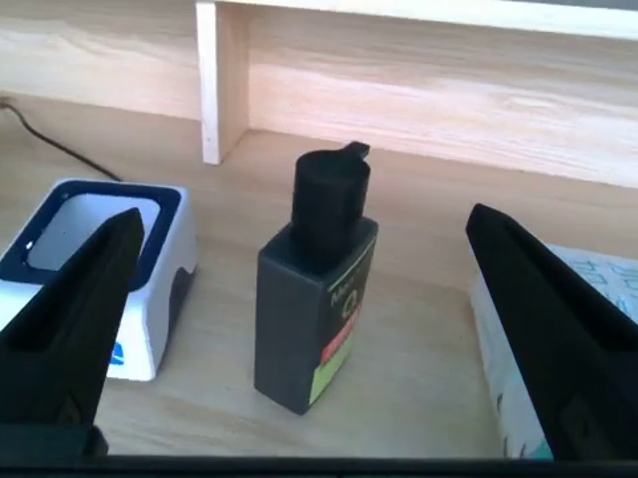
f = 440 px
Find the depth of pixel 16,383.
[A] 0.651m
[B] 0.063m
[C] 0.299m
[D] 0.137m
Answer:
[B]
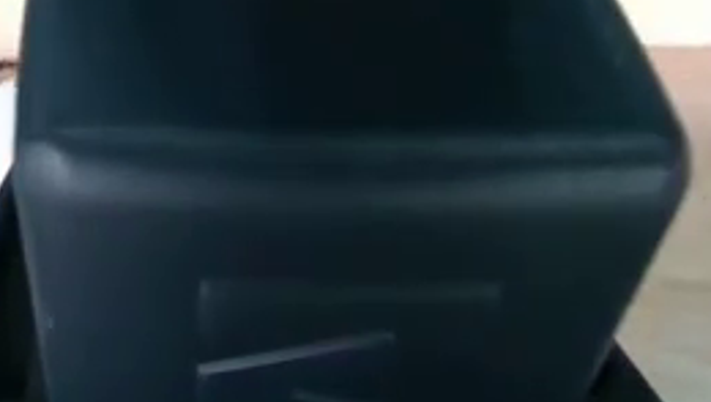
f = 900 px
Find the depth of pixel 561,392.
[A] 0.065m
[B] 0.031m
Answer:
[A]
